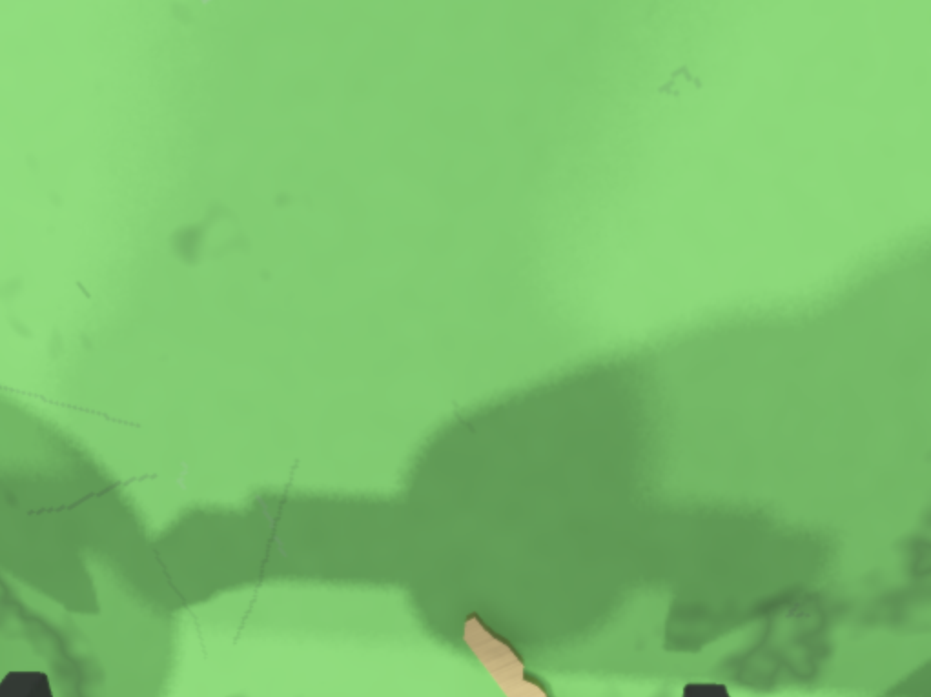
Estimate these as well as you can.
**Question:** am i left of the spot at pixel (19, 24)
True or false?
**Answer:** false

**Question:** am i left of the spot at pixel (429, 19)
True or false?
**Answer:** true

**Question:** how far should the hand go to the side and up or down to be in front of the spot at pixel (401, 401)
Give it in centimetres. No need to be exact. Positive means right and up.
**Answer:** +1, +5

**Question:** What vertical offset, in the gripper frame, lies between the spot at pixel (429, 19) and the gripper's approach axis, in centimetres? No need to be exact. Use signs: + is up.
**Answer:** +10

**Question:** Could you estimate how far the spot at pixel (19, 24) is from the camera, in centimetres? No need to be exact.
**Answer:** 11

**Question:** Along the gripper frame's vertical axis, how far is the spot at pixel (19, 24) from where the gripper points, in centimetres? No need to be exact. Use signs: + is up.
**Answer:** +10

